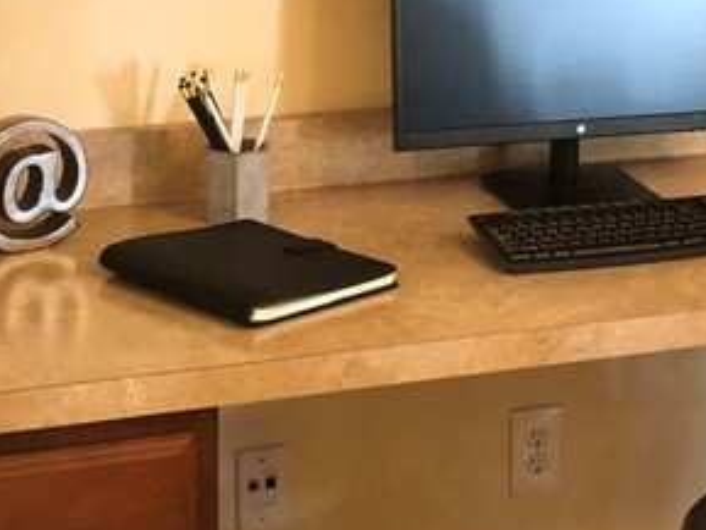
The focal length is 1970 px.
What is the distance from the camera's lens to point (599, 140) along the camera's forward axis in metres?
2.66

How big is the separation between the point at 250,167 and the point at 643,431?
76cm

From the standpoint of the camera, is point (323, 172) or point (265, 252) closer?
point (265, 252)

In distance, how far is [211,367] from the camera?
1.87 meters

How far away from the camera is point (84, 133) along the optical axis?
7.95 feet

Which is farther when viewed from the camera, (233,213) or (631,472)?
(631,472)

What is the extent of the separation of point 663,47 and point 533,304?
0.60 meters

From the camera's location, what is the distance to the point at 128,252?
213 centimetres

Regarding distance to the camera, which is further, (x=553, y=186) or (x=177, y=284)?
(x=553, y=186)

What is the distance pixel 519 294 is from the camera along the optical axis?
2.09 meters

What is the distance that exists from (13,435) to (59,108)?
68 cm

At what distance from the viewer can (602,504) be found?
2750mm

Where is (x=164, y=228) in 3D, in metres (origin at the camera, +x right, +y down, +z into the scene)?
(-0.22, -0.04, 2.36)

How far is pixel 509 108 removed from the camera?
8.05ft

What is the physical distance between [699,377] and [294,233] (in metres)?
0.74

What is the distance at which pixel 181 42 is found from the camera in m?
2.45

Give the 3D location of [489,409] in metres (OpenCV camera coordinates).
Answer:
(0.19, 0.20, 2.66)

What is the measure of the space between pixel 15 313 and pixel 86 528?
0.91ft

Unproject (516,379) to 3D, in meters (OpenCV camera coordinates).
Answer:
(0.22, 0.16, 2.66)

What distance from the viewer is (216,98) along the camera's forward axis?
246 cm

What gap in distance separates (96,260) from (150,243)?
0.31ft
